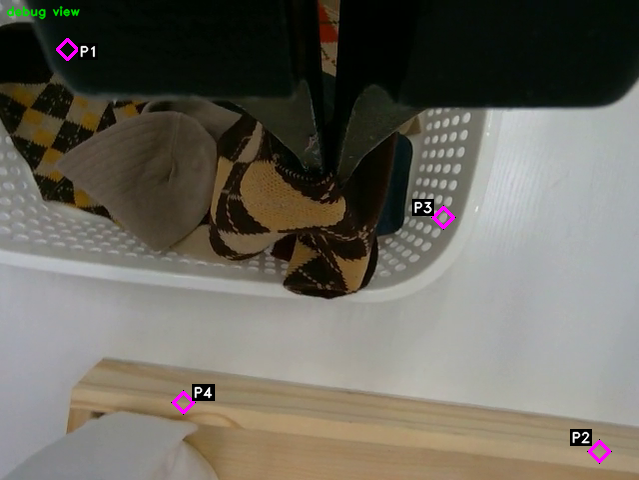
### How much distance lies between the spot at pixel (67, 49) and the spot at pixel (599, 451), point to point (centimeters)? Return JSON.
{"estimate_cm": 44.9}

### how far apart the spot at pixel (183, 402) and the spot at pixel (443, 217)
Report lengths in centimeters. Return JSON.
{"estimate_cm": 23.7}

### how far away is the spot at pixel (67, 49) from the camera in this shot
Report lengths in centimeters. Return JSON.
{"estimate_cm": 3.1}

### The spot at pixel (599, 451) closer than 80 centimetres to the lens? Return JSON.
{"estimate": true}

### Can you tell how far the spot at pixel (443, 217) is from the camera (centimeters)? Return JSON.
{"estimate_cm": 27.4}

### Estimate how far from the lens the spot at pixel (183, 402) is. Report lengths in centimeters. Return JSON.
{"estimate_cm": 29.5}

